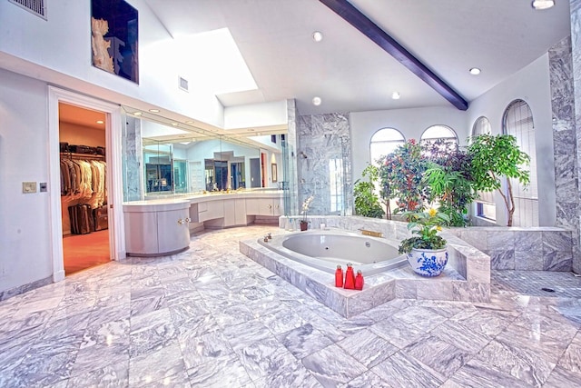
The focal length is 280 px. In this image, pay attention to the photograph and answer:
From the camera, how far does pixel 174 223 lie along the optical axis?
4.34 metres

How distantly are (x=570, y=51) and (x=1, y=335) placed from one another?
6.19 meters

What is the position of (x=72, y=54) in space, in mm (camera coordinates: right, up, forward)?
(-2346, 1502, 2975)

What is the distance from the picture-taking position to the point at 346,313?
2219 millimetres

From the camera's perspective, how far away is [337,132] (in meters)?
6.60

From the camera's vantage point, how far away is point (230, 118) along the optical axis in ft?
20.5

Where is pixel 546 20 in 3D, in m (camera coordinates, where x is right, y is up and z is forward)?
(2.79, 1.89, 3.02)

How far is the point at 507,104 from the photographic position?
430cm

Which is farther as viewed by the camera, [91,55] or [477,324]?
[91,55]

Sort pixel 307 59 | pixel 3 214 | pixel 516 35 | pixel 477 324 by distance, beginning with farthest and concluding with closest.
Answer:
pixel 307 59 → pixel 516 35 → pixel 3 214 → pixel 477 324

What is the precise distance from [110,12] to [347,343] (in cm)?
452

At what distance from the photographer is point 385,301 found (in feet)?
8.18

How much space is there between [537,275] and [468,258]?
1.56 m

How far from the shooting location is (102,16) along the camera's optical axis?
336 centimetres

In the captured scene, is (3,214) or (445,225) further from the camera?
(445,225)

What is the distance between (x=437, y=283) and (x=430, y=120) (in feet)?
15.2

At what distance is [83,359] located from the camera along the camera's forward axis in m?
1.79

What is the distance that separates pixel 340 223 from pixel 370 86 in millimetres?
2784

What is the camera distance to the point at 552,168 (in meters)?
3.51

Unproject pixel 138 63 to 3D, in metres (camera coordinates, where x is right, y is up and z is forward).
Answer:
(-2.14, 1.84, 3.89)

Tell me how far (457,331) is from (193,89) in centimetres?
528

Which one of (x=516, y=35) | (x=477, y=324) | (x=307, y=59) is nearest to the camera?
(x=477, y=324)

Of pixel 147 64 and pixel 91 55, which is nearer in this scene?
pixel 91 55
